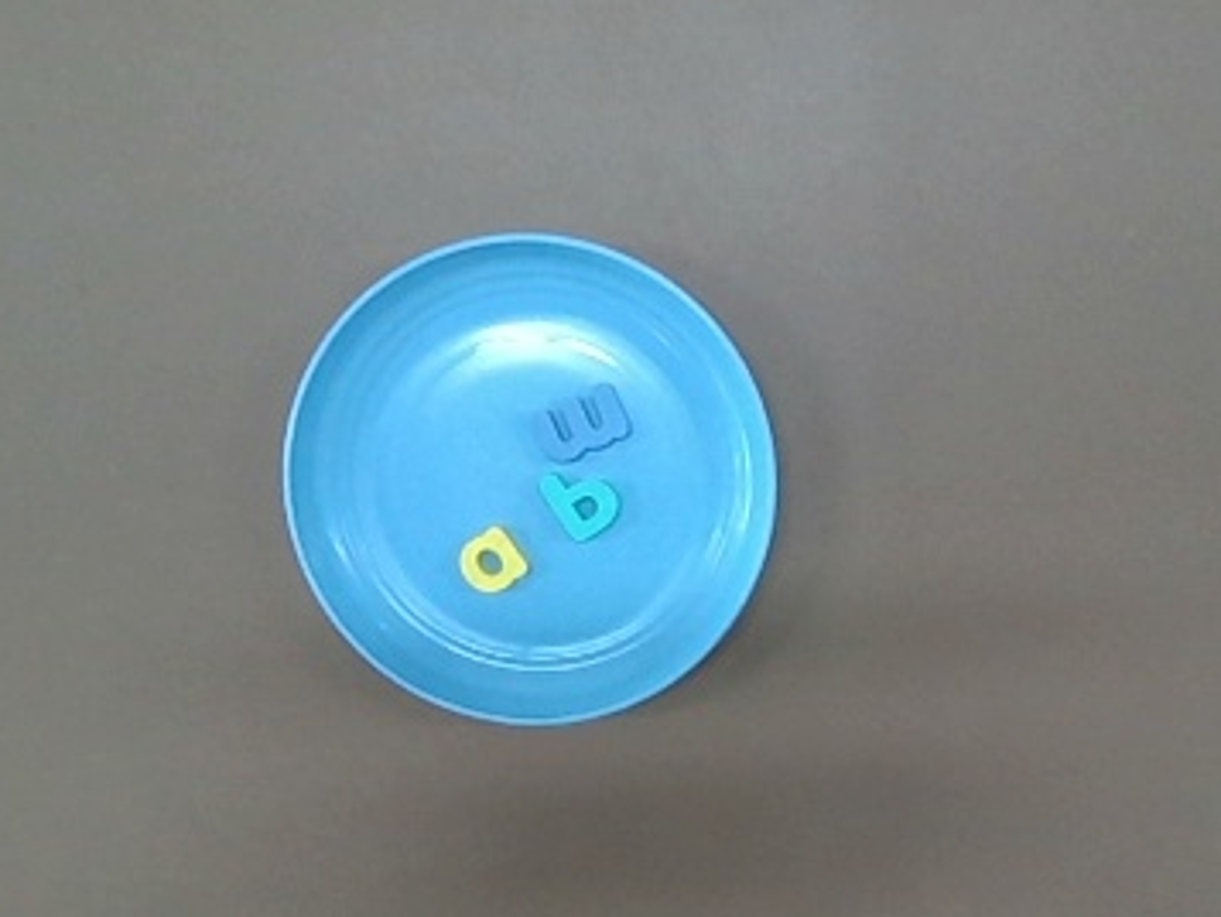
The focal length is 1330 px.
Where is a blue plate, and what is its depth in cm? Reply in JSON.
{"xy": [531, 477], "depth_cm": 54.8}
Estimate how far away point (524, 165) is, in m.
0.53
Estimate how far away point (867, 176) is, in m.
0.53
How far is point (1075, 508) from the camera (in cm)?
55.7
